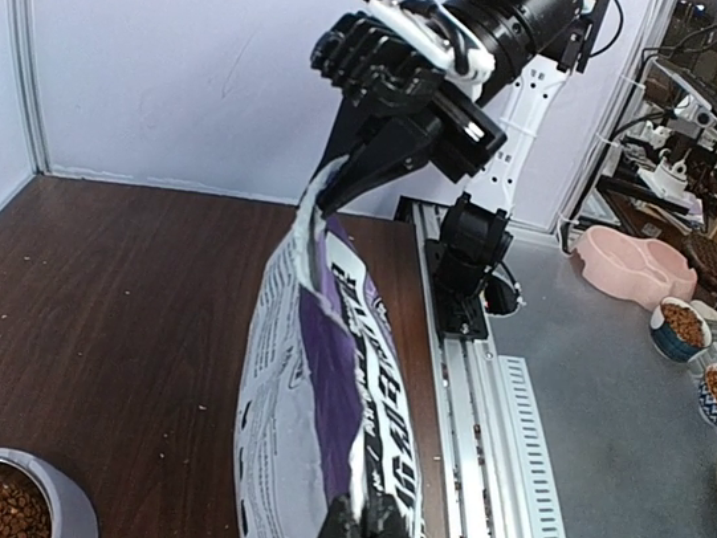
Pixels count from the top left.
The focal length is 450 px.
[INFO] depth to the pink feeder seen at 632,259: 71.1 centimetres
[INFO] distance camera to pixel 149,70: 63.0 centimetres
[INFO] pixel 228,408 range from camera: 42.4 centimetres
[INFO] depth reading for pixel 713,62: 230.2 centimetres
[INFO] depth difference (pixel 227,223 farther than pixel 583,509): 26.7 centimetres
